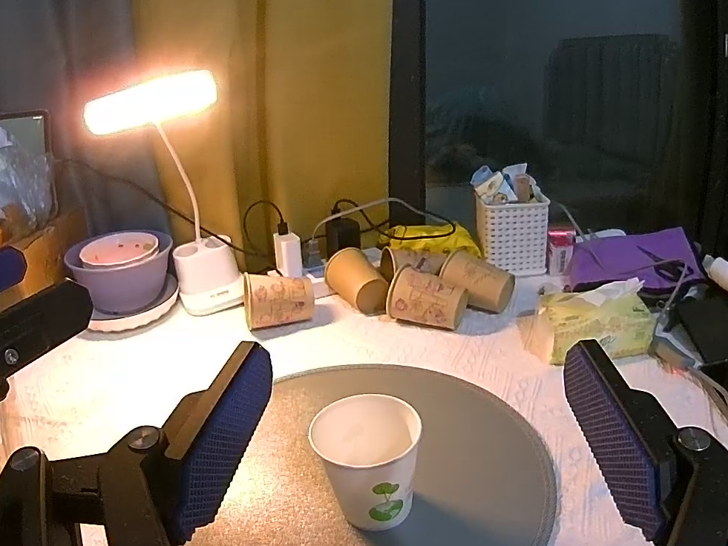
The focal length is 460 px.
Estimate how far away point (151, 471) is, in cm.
6.4
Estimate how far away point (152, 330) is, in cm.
51.5
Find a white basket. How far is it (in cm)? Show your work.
Pixel: (512, 233)
Edges: (478, 233), (546, 235)
Apparent size = √((546 − 478)² + (235 − 233)²) = 68 px
Physical size ≈ 10.4 cm
Depth = focal length × physical size ÷ apparent size = 460 × 10.4 ÷ 68 = 70.4 cm
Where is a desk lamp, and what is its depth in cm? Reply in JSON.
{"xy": [207, 269], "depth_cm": 60.3}
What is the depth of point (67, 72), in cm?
52.4
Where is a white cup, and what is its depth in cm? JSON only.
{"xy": [364, 441], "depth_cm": 30.2}
